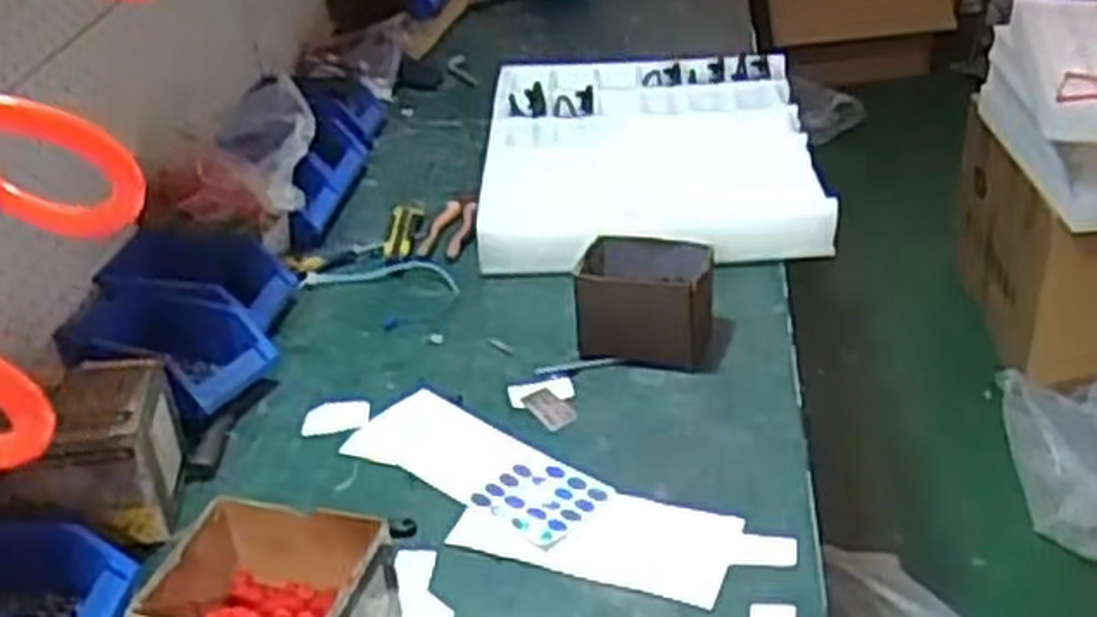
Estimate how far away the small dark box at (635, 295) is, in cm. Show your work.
Endpoints: (574, 303), (713, 303)
Actual span ≈ 15.1 cm
Apparent span = 713 - 574 = 139 px
Focal length ≈ 1160 px
Distance from the camera = focal length × actual span / apparent span = 1160 × 15.1 / 139 = 126.0 cm
